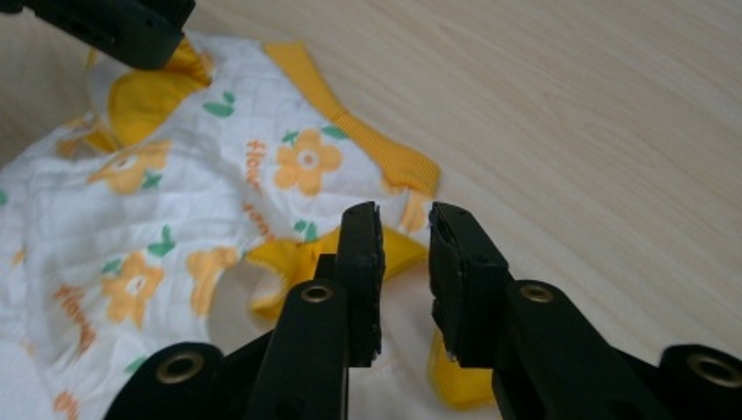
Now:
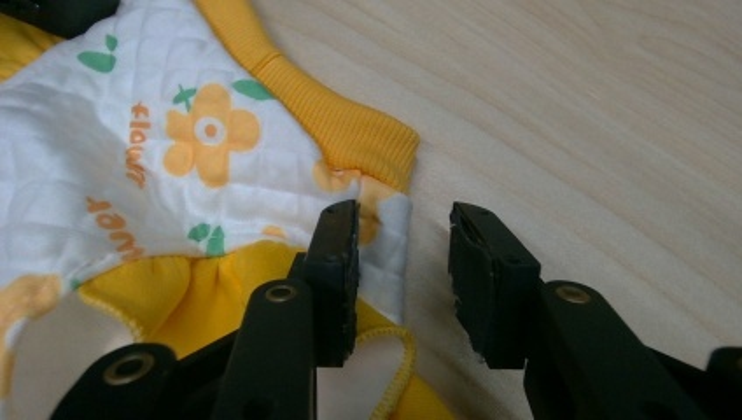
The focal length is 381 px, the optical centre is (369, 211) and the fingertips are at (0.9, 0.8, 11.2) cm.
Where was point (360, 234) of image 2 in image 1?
[384, 235]
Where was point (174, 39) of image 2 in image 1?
[279, 99]
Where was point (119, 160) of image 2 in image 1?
[244, 178]
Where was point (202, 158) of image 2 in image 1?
[301, 177]
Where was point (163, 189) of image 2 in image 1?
[274, 198]
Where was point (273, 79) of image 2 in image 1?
[346, 126]
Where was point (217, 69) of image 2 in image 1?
[311, 119]
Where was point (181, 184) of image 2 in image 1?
[286, 194]
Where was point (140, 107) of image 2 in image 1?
[257, 143]
